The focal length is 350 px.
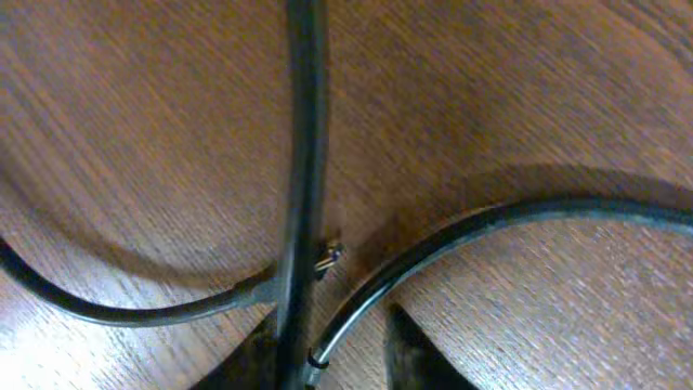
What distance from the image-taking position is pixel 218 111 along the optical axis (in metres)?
0.101

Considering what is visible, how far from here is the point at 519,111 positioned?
0.084 meters

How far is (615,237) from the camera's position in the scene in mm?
84

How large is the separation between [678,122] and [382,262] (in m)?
0.075

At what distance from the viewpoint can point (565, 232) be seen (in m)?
0.086

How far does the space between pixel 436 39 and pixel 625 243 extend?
0.067 meters

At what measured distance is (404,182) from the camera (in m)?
0.093

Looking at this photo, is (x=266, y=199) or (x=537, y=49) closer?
(x=537, y=49)

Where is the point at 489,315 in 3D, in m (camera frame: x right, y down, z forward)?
(0.038, 0.032, 0.094)

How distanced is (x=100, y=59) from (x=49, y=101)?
2.5 centimetres

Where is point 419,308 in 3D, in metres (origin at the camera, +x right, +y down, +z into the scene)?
(0.020, 0.031, 0.098)

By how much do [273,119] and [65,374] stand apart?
5.11 inches

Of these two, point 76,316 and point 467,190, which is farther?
point 76,316

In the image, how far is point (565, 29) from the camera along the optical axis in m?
0.079

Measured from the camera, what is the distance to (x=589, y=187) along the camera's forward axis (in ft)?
0.274

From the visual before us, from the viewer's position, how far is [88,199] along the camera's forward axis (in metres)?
0.117

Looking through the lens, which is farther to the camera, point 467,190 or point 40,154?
point 40,154

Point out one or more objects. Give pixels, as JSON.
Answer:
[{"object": "cable", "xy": [455, 233]}]
